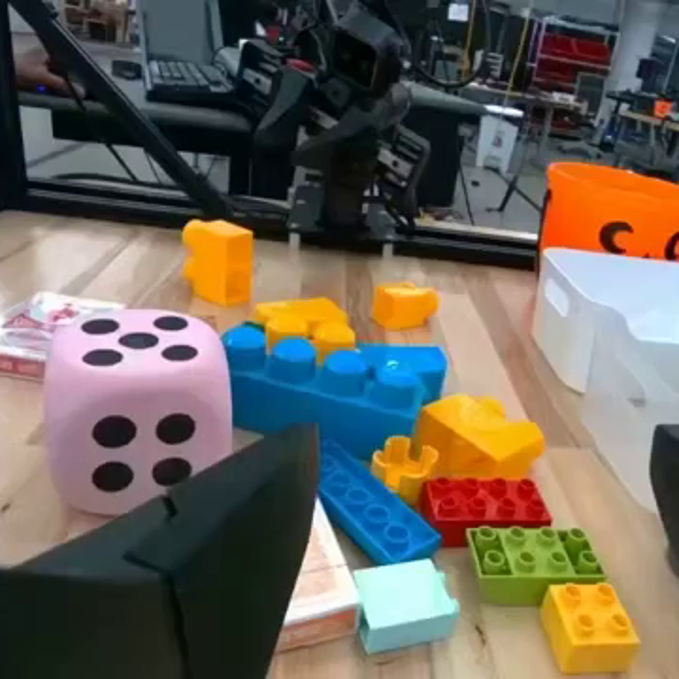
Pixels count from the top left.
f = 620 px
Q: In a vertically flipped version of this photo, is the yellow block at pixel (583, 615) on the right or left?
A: right
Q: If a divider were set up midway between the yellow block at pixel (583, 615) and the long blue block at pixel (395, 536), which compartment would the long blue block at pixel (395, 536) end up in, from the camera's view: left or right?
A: left
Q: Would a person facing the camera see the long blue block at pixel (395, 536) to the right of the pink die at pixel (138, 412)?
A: no
